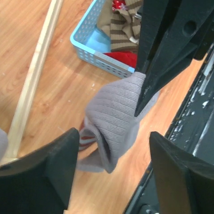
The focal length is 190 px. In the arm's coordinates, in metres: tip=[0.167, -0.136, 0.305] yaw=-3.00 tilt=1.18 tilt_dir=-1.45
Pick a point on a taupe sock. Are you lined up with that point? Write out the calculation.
Taupe sock: pixel (118, 111)
Where the gripper would land if it went straight down: (113, 132)
Error right in the picture ≈ 0.003 m
Error up in the picture ≈ 0.015 m
Picture right, in the arm's axes = (cos(yaw), sin(yaw)) = (cos(-3.00), sin(-3.00)) = (-0.990, -0.141)
Picture up, in the arm's axes = (-sin(yaw), cos(yaw)) = (0.141, -0.990)
Move = error right · picture right + error up · picture up = 0.003 · (-0.990, -0.141) + 0.015 · (0.141, -0.990) = (-0.001, -0.015) m
New position = tip + move = (0.167, -0.136) + (-0.001, -0.015) = (0.166, -0.151) m
Length of the move = √((-0.001)² + (-0.015)²) = 0.015 m
Lined up (within 0.02 m)? 0.015 < 0.02, so yes
